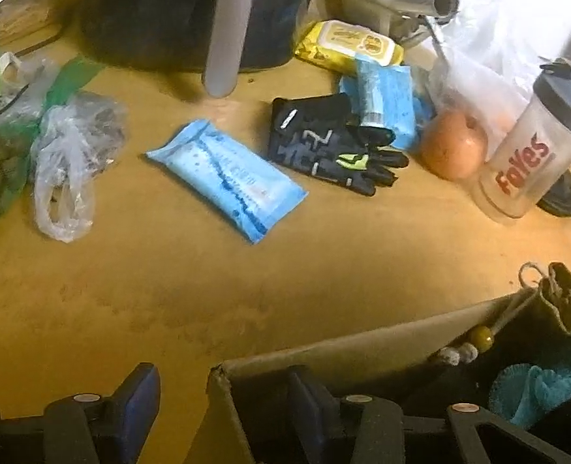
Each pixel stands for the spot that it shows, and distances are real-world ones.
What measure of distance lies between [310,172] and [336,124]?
8.0 centimetres

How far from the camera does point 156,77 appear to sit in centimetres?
47.3

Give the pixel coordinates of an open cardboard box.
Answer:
(360, 345)

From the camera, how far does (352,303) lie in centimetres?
37.4

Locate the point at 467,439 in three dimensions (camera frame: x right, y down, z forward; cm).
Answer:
(3.3, 3.6, 7.6)

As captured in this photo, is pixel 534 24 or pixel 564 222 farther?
pixel 534 24

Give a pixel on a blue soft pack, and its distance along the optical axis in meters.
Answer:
[226,179], 0.392 meters

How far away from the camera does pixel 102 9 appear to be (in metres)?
0.424

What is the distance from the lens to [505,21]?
0.554 meters

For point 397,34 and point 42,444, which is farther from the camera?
point 397,34

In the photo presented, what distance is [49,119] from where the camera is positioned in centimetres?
35.0

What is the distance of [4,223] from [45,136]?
0.254 ft

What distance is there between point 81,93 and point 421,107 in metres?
0.389

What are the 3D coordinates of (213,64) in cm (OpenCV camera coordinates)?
(-6.1, -15.1, 41.4)

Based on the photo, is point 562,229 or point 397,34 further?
point 397,34

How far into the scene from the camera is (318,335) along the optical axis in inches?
13.62

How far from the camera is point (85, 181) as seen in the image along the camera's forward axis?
1.160ft

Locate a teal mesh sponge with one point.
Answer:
[549,384]

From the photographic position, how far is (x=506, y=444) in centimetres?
7.6

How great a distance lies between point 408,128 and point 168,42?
26.8 centimetres
